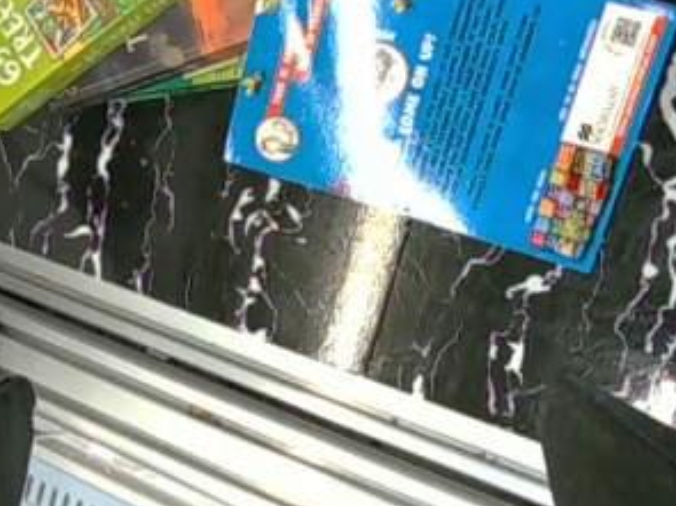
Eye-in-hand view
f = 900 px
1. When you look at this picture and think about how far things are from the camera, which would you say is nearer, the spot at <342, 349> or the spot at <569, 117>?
The spot at <569, 117>.
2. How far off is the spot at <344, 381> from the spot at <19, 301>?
9.8 inches.
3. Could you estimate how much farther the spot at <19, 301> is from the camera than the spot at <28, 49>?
3.6 inches.
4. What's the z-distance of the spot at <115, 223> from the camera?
22.7 inches.
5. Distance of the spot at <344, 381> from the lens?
20.3 inches.
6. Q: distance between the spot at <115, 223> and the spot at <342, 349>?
6.9 inches.
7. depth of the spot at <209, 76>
20.6 inches.
